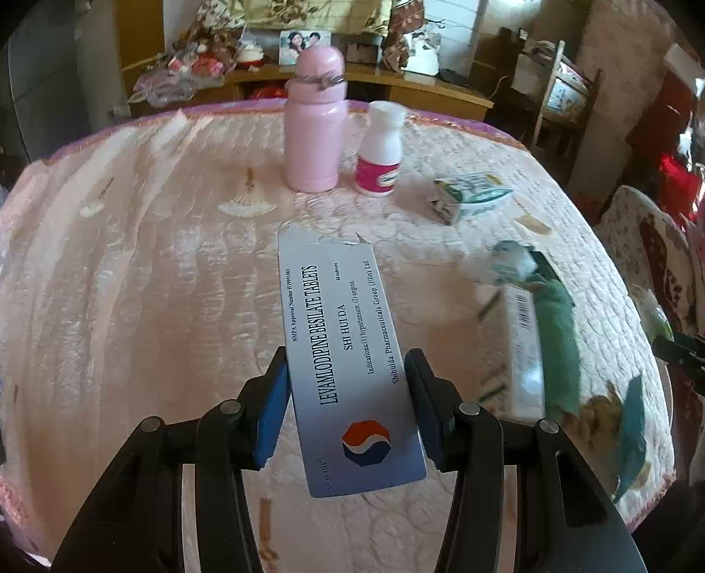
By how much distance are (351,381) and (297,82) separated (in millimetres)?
259

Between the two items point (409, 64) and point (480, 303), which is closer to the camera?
point (480, 303)

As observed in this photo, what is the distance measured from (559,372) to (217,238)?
32.4 cm

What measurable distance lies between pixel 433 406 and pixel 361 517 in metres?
0.122

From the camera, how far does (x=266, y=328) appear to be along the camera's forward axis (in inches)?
8.07

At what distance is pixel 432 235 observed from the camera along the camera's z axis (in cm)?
28.7

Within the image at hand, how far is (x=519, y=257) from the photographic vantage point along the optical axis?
8.18 inches

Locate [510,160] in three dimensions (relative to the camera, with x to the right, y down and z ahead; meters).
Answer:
(0.326, -0.259, 0.470)

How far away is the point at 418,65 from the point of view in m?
1.134

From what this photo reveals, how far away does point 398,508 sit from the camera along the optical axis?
137mm

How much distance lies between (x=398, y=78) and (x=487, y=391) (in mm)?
1355

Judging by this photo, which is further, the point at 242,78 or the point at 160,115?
the point at 242,78

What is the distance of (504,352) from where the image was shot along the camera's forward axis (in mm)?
165

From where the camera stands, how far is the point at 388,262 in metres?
0.258

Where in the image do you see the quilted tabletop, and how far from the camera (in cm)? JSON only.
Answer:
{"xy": [149, 273], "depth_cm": 21.8}

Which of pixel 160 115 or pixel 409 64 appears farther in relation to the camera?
pixel 409 64

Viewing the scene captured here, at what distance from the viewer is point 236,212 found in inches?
10.91

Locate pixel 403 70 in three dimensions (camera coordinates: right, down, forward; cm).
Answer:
(27.3, -114.4, 114.6)

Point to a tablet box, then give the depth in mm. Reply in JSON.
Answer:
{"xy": [349, 355], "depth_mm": 107}
